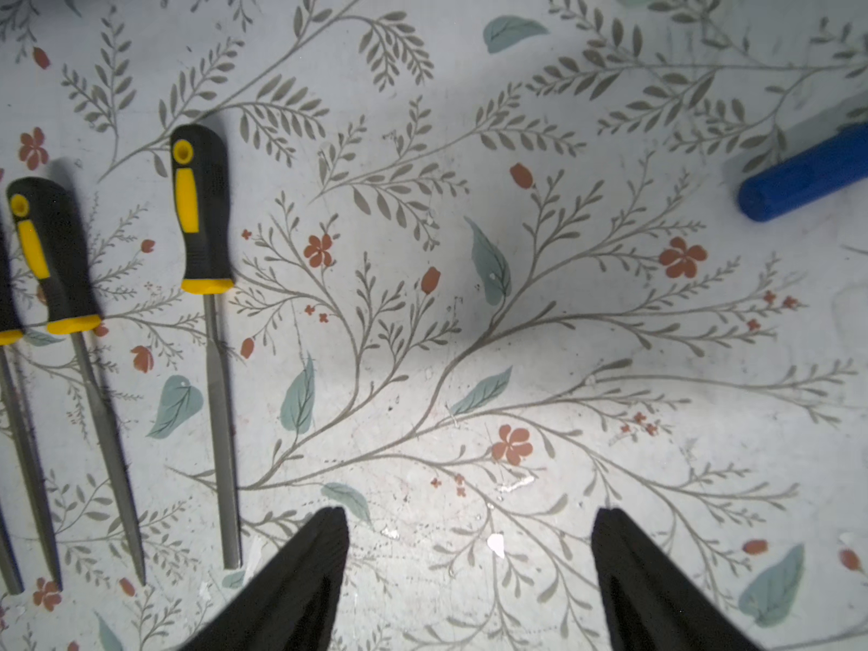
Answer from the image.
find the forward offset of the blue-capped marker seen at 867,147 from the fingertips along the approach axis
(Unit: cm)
6.0 cm.
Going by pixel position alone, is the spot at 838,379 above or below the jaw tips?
In the picture, the spot at 838,379 is above the jaw tips.
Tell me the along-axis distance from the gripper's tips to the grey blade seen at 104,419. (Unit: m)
0.068 m.
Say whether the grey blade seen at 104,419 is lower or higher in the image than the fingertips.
The grey blade seen at 104,419 is higher in the image.
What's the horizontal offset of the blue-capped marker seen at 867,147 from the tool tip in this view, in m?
My estimate is 0.119 m right.
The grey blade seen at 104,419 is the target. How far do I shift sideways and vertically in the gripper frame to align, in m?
Go 0.172 m left and 0.026 m down.
